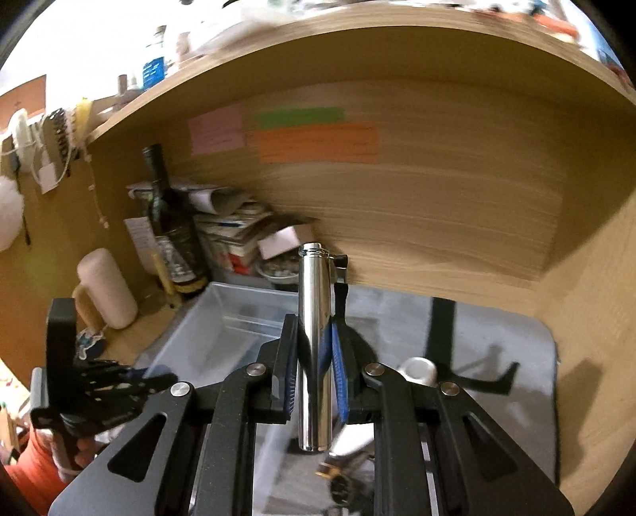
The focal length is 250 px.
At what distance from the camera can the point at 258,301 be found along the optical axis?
32.1cm

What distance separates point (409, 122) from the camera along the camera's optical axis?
0.931 ft

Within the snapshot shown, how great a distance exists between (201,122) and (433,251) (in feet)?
1.66

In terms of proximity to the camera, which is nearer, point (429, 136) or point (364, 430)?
point (364, 430)

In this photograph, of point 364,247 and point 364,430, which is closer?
point 364,430

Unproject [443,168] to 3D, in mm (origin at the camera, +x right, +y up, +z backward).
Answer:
(191, 138, -299)

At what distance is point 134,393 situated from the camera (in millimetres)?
162

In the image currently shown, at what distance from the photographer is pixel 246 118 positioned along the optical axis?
1.225ft

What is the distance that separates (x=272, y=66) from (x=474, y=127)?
271 millimetres

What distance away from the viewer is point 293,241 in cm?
38.7

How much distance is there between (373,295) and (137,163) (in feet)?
1.78

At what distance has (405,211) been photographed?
14.24 inches

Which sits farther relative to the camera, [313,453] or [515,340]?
[515,340]

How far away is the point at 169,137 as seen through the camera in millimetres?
456

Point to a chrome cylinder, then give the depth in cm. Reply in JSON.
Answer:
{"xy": [315, 341], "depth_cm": 10.9}

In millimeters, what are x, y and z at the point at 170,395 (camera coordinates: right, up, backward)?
(-43, -41, -58)

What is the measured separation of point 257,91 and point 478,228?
40.1 centimetres

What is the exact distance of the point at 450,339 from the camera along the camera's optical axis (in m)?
0.29
